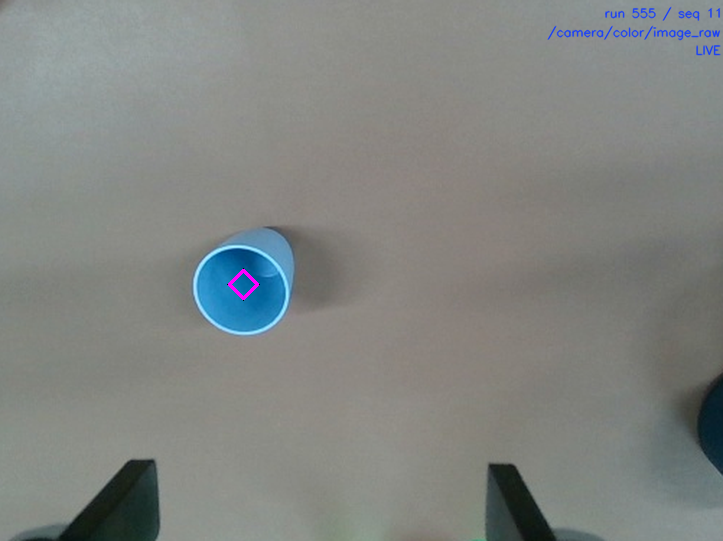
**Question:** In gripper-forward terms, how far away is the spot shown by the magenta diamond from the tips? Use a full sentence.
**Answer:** Along where the gripper points, the separation between its tips and the spot shown by the magenta diamond is 36.5 centimetres.

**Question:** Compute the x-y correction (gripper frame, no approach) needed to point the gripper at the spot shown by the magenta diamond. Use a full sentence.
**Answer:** The end effector points straight at the spot shown by the magenta diamond after shifting 9.9 centimetres left and 0.7 centimetres up.

